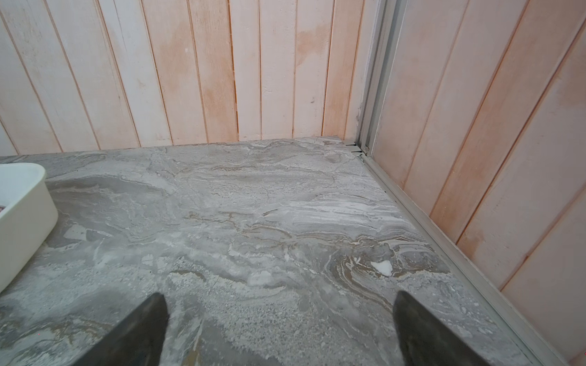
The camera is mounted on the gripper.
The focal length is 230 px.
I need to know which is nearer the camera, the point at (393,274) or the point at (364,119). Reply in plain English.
Looking at the point at (393,274) and the point at (364,119), the camera sits closer to the point at (393,274).

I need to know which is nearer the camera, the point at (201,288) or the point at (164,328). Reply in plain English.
Looking at the point at (201,288) and the point at (164,328), the camera sits closer to the point at (164,328).

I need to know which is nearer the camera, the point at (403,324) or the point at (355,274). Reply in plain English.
Looking at the point at (403,324) and the point at (355,274), the camera sits closer to the point at (403,324).

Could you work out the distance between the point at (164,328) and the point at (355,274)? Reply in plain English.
The distance separating the point at (164,328) and the point at (355,274) is roughly 7.9 inches.

